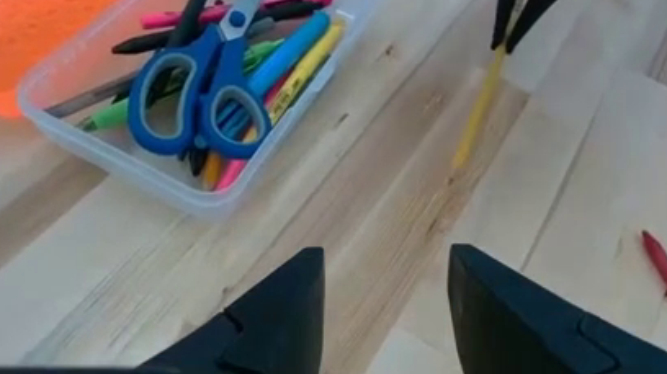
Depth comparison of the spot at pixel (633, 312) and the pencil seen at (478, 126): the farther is the pencil seen at (478, 126).
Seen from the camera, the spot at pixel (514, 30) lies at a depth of 35.1cm.
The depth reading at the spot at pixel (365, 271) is 28.3cm.
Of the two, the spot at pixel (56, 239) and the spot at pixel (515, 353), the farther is the spot at pixel (56, 239).
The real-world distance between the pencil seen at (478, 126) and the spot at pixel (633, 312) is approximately 14.4cm.
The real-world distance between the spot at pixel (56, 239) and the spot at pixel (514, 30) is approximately 30.5cm.
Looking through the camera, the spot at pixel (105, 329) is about 25.1cm away.
